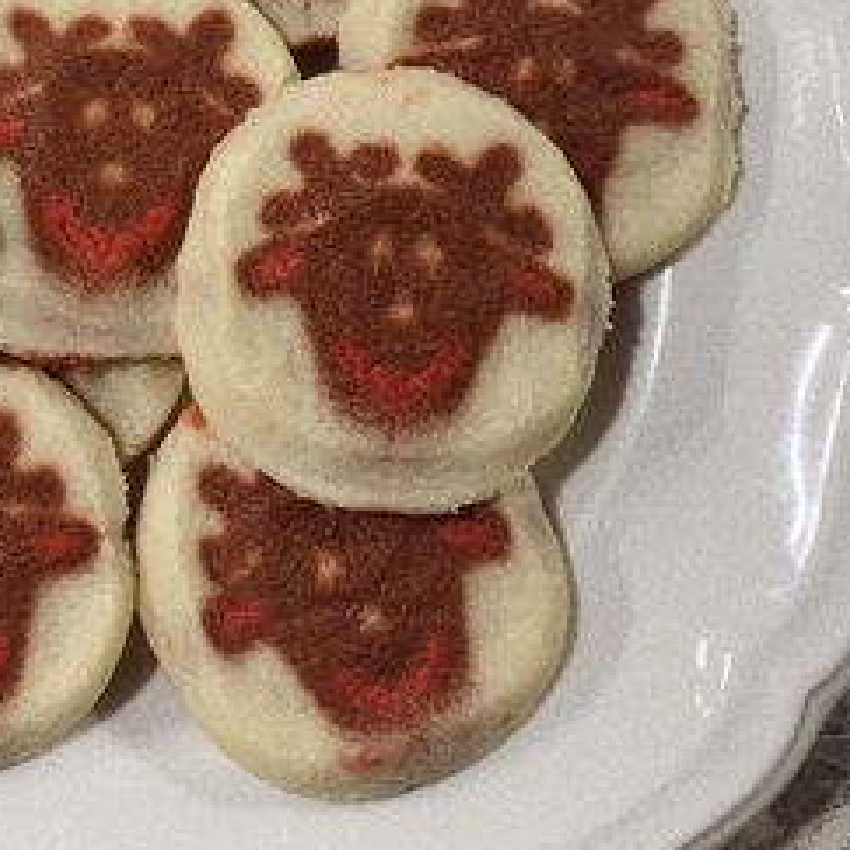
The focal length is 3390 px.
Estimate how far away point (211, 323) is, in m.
0.45
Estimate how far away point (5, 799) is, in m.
0.46
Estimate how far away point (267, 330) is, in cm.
44.9
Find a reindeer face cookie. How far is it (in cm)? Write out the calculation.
Location: (390, 292)
Opposite edges: (351, 78), (428, 508)
Apparent span = sqrt((428 - 351)^2 + (508 - 78)^2) = 437 px
Real span: about 5.8 cm
Depth = focal length * real span / apparent span = 3390 * 5.8 / 437 = 45.0 cm
